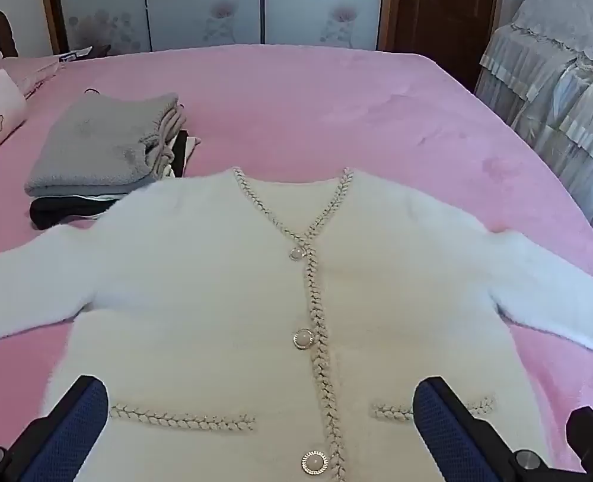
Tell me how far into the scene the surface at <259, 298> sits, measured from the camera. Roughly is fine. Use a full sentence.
Measured from the camera, the surface at <259, 298> is 41 centimetres away.
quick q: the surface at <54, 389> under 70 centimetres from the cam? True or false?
true
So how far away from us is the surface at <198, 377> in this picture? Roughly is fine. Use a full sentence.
In camera coordinates, the surface at <198, 377> has a depth of 33 centimetres.
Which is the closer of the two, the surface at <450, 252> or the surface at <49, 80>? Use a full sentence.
Weighing the surface at <450, 252> against the surface at <49, 80> for camera distance, the nearer is the surface at <450, 252>.
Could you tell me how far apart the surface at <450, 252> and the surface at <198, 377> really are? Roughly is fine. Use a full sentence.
Taking depth into account, the surface at <450, 252> and the surface at <198, 377> are 37 centimetres apart.
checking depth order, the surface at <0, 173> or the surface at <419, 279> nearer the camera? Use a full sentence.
Looking at the surface at <0, 173> and the surface at <419, 279>, the camera sits closer to the surface at <419, 279>.
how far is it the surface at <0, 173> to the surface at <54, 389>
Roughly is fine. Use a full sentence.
Between the surface at <0, 173> and the surface at <54, 389>, the distance is 64 centimetres.
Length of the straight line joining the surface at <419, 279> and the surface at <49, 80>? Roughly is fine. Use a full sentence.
A string stretched from the surface at <419, 279> to the surface at <49, 80> would measure 158 centimetres.
